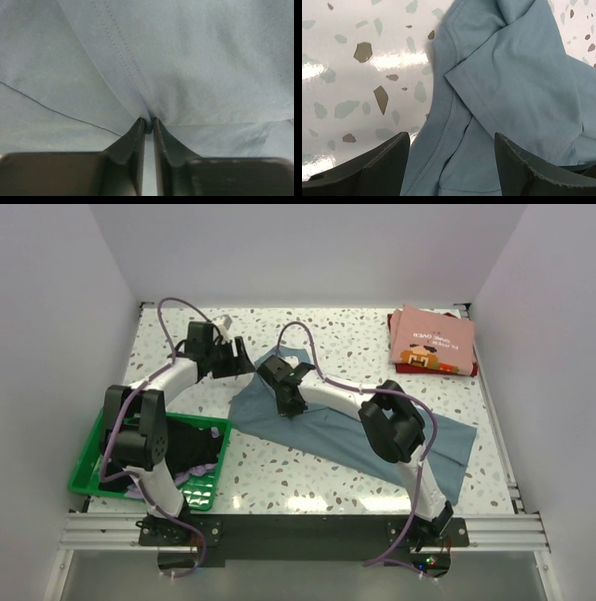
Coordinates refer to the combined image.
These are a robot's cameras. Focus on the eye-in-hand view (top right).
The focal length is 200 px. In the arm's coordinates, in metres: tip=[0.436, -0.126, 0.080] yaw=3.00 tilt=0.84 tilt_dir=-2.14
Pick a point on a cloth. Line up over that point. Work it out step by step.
Cloth: at (509, 81)
Where the gripper would land: (425, 120)
Gap right in the picture ≈ 0.110 m
Gap up in the picture ≈ 0.042 m
Picture right, in the arm's axes = (cos(yaw), sin(yaw)) = (cos(3.00), sin(3.00)) = (-0.990, 0.141)
Picture up, in the arm's axes = (-sin(yaw), cos(yaw)) = (-0.141, -0.990)
Move = gap right · picture right + gap up · picture up = 0.110 · (-0.990, 0.141) + 0.042 · (-0.141, -0.990) = (-0.115, -0.026) m
Goal = tip + move = (0.436, -0.126) + (-0.115, -0.026) = (0.321, -0.152) m
Distance to move = √((-0.115)² + (-0.026)²) = 0.118 m
Lined up already (within 0.02 m)? 0.118 ≥ 0.02, so no
